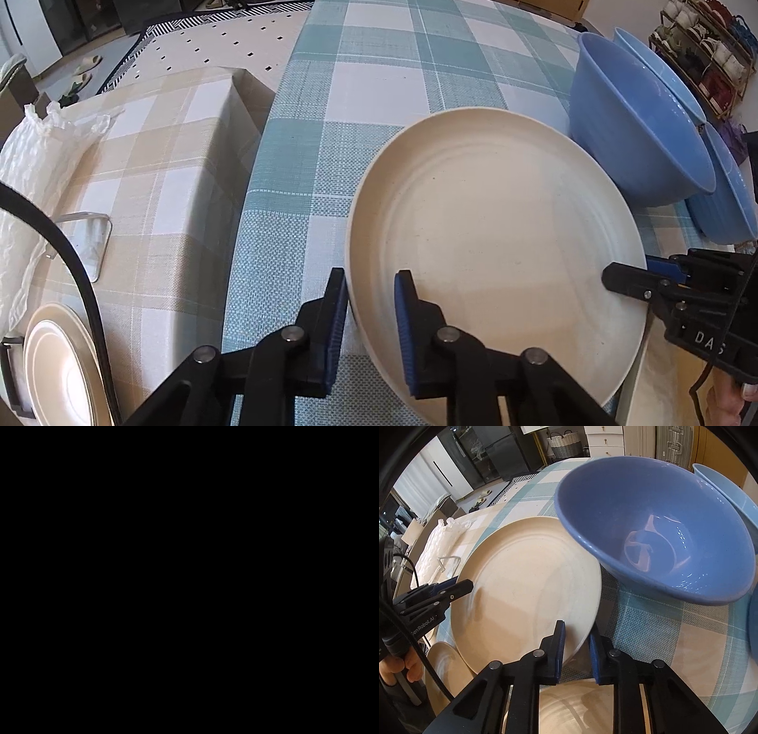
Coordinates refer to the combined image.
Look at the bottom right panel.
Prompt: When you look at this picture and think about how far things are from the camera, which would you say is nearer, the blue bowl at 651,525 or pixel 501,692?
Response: Pixel 501,692, by the look of it.

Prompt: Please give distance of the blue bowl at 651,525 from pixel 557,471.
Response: Roughly 11.2 inches in a straight line.

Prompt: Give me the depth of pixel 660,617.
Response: That's 4.7 inches.

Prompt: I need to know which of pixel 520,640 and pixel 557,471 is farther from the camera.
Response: Pixel 557,471 sits farther back.

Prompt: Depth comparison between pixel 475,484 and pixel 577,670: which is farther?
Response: Pixel 475,484 is farther.

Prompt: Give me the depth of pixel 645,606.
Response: I'd say 5.0 inches.

